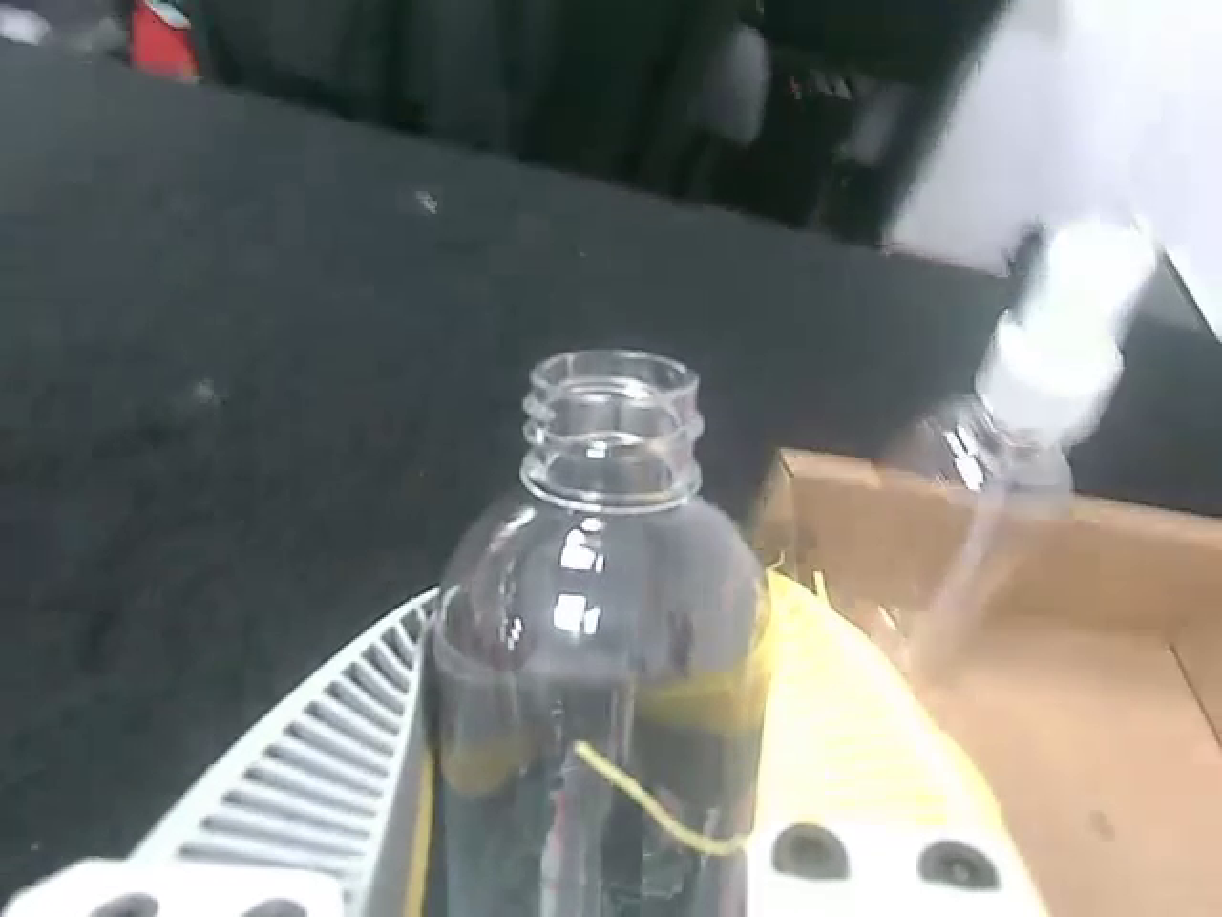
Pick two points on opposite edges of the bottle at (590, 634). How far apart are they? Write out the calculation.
True span ≈ 4.0 cm
Edge pixels: (434, 634), (766, 634)
Span in the image = 766 - 434 = 332 px
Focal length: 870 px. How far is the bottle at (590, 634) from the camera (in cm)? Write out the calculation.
Distance from the camera = focal length * true span / span in the image = 870 * 4.0 / 332 = 10.5 cm
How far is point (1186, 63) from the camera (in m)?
1.230
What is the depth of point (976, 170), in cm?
145.1
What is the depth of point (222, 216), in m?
0.383
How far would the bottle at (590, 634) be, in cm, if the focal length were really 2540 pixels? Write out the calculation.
Distance from the camera = focal length * true span / span in the image = 2540 * 4.0 / 332 = 30.6 cm
